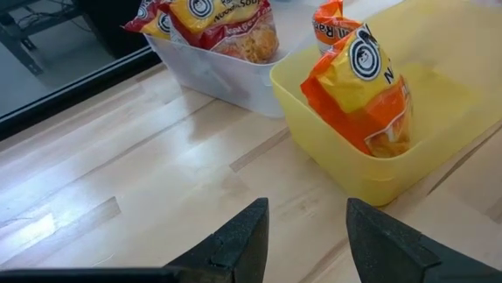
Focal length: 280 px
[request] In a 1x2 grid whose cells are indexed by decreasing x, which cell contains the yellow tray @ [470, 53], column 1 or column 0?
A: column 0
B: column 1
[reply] A
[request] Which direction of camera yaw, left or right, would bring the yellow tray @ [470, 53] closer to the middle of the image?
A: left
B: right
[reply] B
